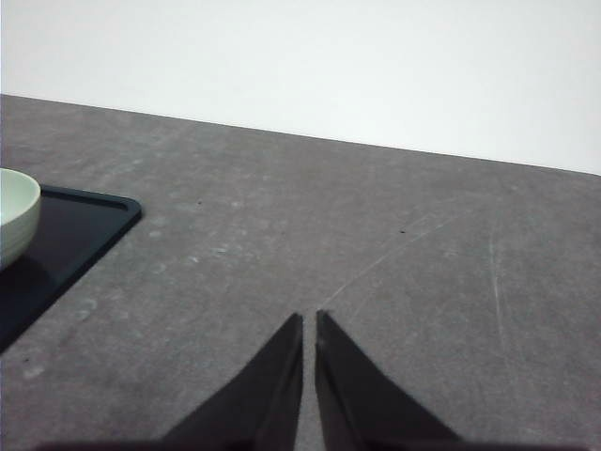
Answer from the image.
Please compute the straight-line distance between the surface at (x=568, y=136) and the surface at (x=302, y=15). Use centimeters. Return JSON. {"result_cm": 45.9}
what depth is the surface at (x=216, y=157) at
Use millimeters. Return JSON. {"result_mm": 593}
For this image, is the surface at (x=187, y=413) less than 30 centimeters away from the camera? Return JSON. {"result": true}
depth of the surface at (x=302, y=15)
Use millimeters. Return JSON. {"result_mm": 636}
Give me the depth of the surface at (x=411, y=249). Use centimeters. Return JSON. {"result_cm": 43.4}
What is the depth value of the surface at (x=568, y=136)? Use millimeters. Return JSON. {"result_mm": 681}
